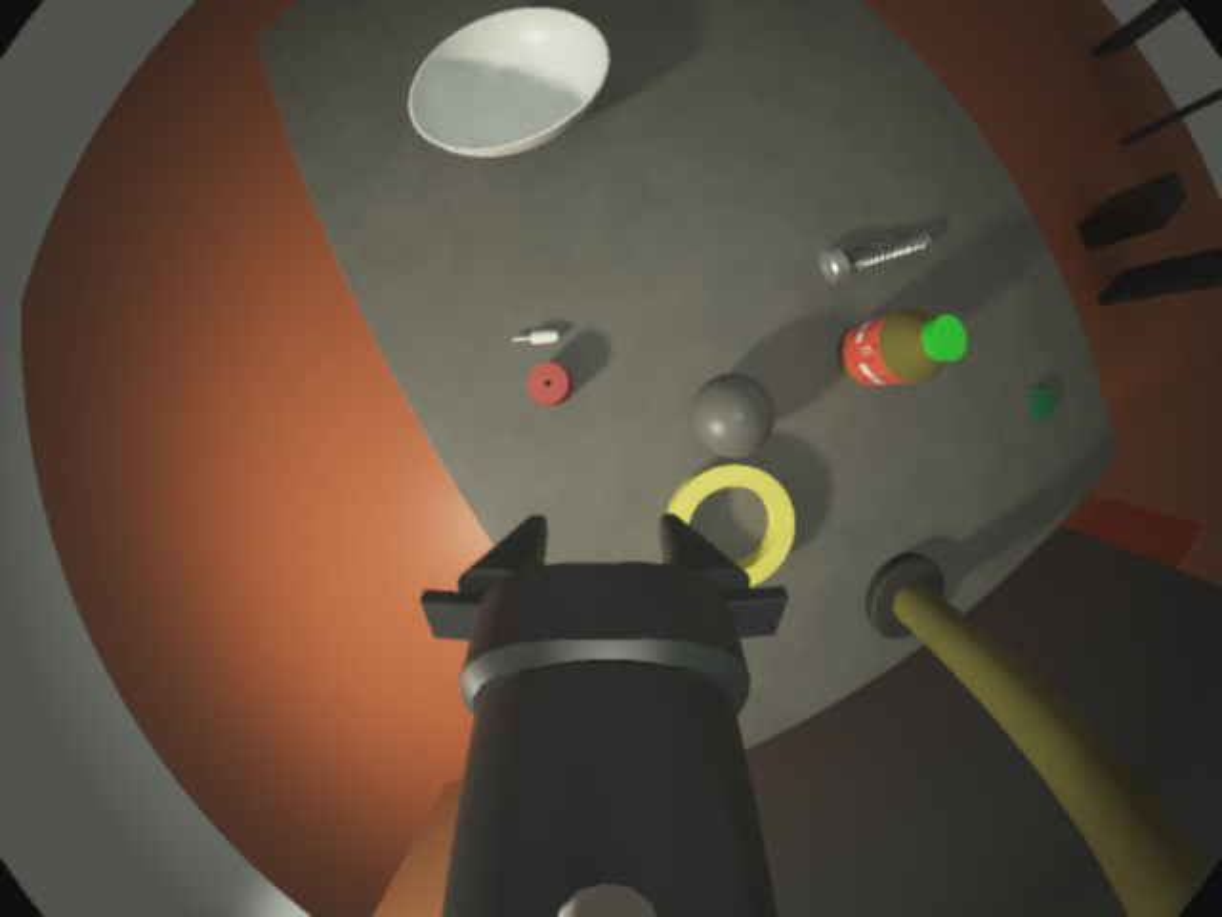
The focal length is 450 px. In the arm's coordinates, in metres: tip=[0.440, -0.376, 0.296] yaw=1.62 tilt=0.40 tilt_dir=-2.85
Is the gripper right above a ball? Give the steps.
Ball: at (734, 415)
Going straight down, the gripper lands at: (629, 457)
Gap right in the image ≈ 0.078 m
Gap up in the image ≈ 0.037 m
Image right, in the arm's axes = (cos(yaw), sin(yaw)) = (cos(1.62), sin(1.62)) = (-0.049, 0.999)
Image up, in the arm's axes = (-sin(yaw), cos(yaw)) = (-0.999, -0.049)
Move = gap right · image right + gap up · image up = 0.078 · (-0.049, 0.999) + 0.037 · (-0.999, -0.049) = (-0.041, 0.076) m
Goal = tip + move = (0.440, -0.376) + (-0.041, 0.076) = (0.399, -0.300) m
Length of the move = √((-0.041)² + 0.076²) = 0.086 m
Lined up (within 0.02 m)? 0.086 ≥ 0.02, so no
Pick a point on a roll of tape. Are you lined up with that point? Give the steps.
Roll of tape: at (757, 480)
Going straight down, the gripper lands at: (629, 457)
Gap right in the image ≈ 0.106 m
Gap up in the image ≈ -0.016 m
Image right, in the arm's axes = (cos(yaw), sin(yaw)) = (cos(1.62), sin(1.62)) = (-0.049, 0.999)
Image up, in the arm's axes = (-sin(yaw), cos(yaw)) = (-0.999, -0.049)
Move = gap right · image right + gap up · image up = 0.106 · (-0.049, 0.999) + (-0.016) · (-0.999, -0.049) = (0.011, 0.107) m
Goal = tip + move = (0.440, -0.376) + (0.011, 0.107) = (0.451, -0.269) m
Length of the move = √(0.011² + 0.107²) = 0.108 m
Lined up (within 0.02 m)? 0.108 ≥ 0.02, so no
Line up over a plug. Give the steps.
Plug: at (539, 337)
Going straight down, the gripper lands at: (629, 457)
Gap right in the image ≈ -0.076 m
Gap up in the image ≈ 0.104 m
Image right, in the arm's axes = (cos(yaw), sin(yaw)) = (cos(1.62), sin(1.62)) = (-0.049, 0.999)
Image up, in the arm's axes = (-sin(yaw), cos(yaw)) = (-0.999, -0.049)
Move = gap right · image right + gap up · image up = -0.076 · (-0.049, 0.999) + 0.104 · (-0.999, -0.049) = (-0.100, -0.081) m
Goal = tip + move = (0.440, -0.376) + (-0.100, -0.081) = (0.340, -0.457) m
Length of the move = √((-0.100)² + (-0.081)²) = 0.129 m
Lined up already (within 0.02 m)? 0.129 ≥ 0.02, so no
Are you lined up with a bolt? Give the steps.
Bolt: at (869, 255)
Going straight down, the gripper lands at: (629, 457)
Gap right in the image ≈ 0.217 m
Gap up in the image ≈ 0.184 m
Image right, in the arm's axes = (cos(yaw), sin(yaw)) = (cos(1.62), sin(1.62)) = (-0.049, 0.999)
Image up, in the arm's axes = (-sin(yaw), cos(yaw)) = (-0.999, -0.049)
Move = gap right · image right + gap up · image up = 0.217 · (-0.049, 0.999) + 0.184 · (-0.999, -0.049) = (-0.194, 0.208) m
Goal = tip + move = (0.440, -0.376) + (-0.194, 0.208) = (0.246, -0.168) m
Length of the move = √((-0.194)² + 0.208²) = 0.284 m
Lined up (within 0.02 m)? 0.284 ≥ 0.02, so no
